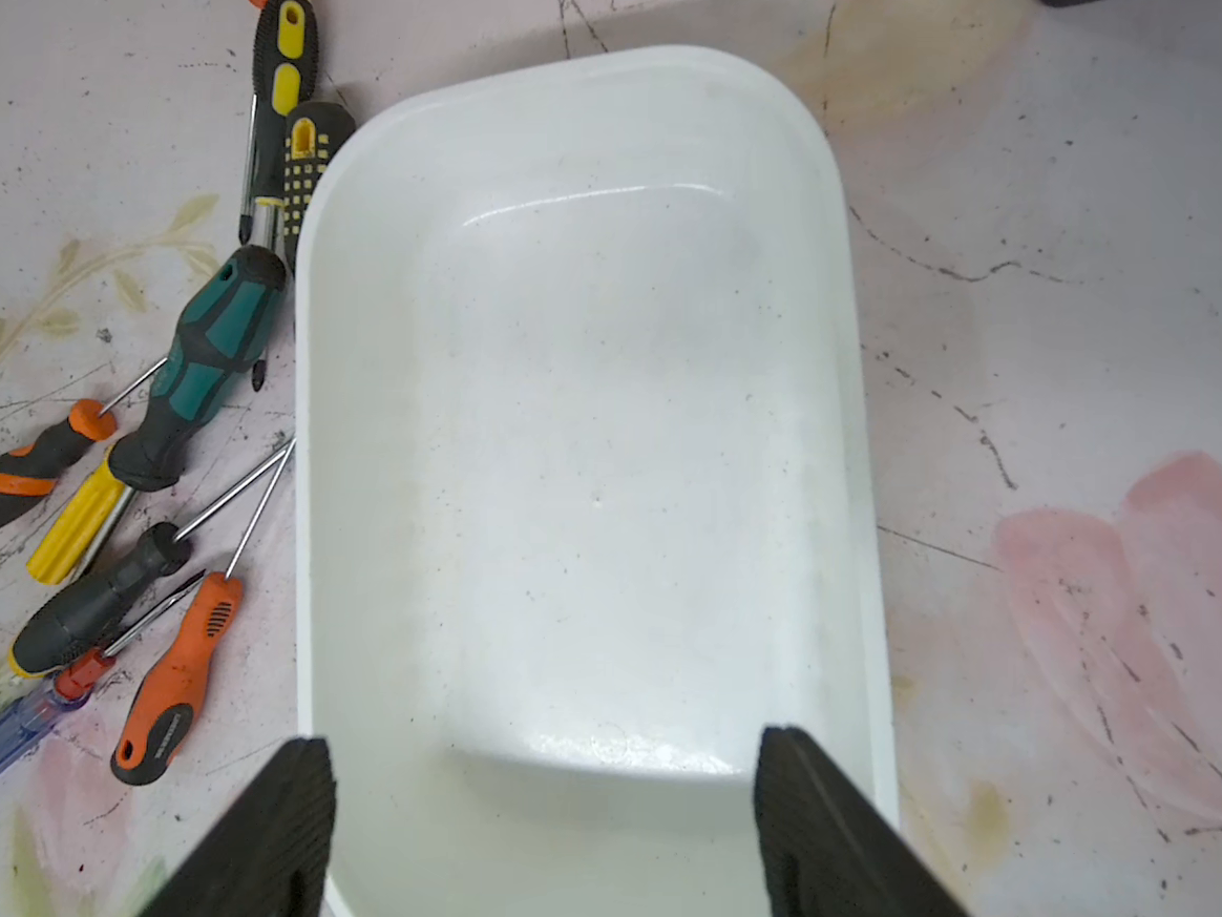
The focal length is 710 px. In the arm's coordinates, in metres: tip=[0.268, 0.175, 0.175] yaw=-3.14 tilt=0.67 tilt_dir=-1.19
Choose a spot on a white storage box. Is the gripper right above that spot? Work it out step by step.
White storage box: at (575, 407)
Spot straight below the gripper: (666, 599)
Offset right in the image: about -0.032 m
Offset up in the image: about 0.063 m
Image right, in the arm's axes = (cos(yaw), sin(yaw)) = (cos(-3.14), sin(-3.14)) = (-1.000, -0.002)
Image up, in the arm's axes = (-sin(yaw), cos(yaw)) = (0.002, -1.000)
Move = offset right * image right + offset up * image up = -0.032 * (-1.000, -0.002) + 0.063 * (0.002, -1.000) = (0.032, -0.063) m
Goal = tip + move = (0.268, 0.175) + (0.032, -0.063) = (0.300, 0.112) m
Length of the move = sqrt(0.032^2 + (-0.063)^2) = 0.071 m
Lined up (within 0.02 m)? 0.071 >= 0.02, so no
